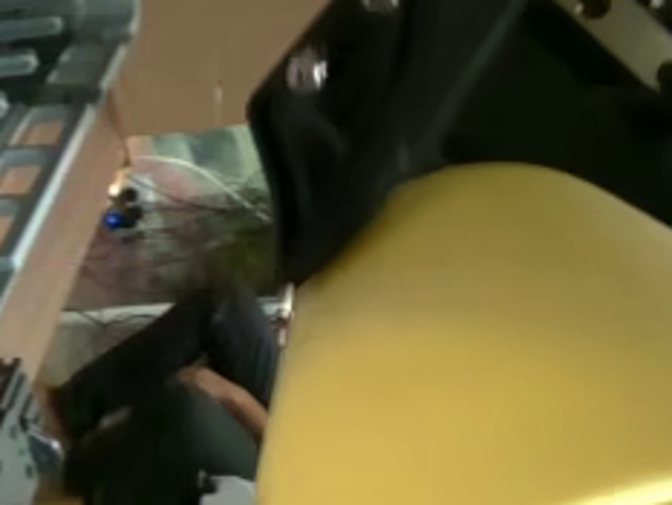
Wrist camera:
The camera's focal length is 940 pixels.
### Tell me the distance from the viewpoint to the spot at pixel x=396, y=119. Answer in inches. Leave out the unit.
4.9

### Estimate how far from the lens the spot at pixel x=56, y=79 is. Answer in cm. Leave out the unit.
55.4

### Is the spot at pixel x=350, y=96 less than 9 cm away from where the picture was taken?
no

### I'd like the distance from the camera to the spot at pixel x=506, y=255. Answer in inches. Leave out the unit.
3.7

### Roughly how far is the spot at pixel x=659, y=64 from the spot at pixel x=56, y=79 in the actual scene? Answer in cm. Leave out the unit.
45.8

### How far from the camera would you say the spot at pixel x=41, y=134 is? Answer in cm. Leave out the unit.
50.5

